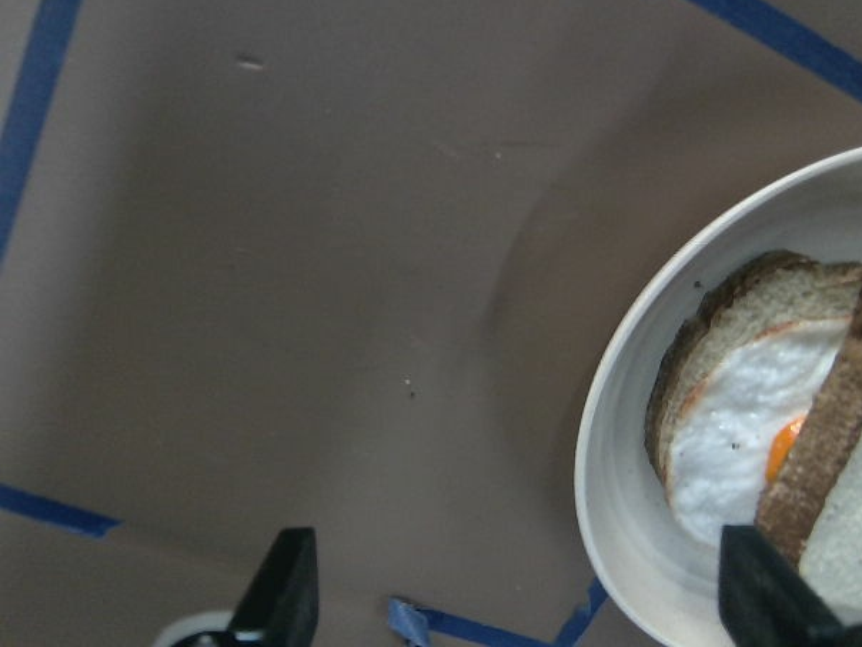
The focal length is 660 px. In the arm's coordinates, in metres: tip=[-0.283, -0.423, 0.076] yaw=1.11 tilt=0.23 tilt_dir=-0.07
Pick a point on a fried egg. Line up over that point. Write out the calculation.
Fried egg: pixel (762, 386)
Going straight down, the gripper lands at: (479, 408)
Error right in the picture ~ 0.088 m
Error up in the picture ~ 0.014 m
Picture right, in the arm's axes = (cos(yaw), sin(yaw)) = (cos(1.11), sin(1.11)) = (0.445, 0.896)
Picture up, in the arm's axes = (-sin(yaw), cos(yaw)) = (-0.896, 0.445)
Move = error right * picture right + error up * picture up = 0.088 * (0.445, 0.896) + 0.014 * (-0.896, 0.445) = (0.027, 0.085) m
New position = tip + move = (-0.283, -0.423) + (0.027, 0.085) = (-0.256, -0.338) m
Length of the move = sqrt(0.027**2 + 0.085**2) = 0.089 m
Lined up before the move (within 0.02 m)? 0.089 >= 0.02, so no
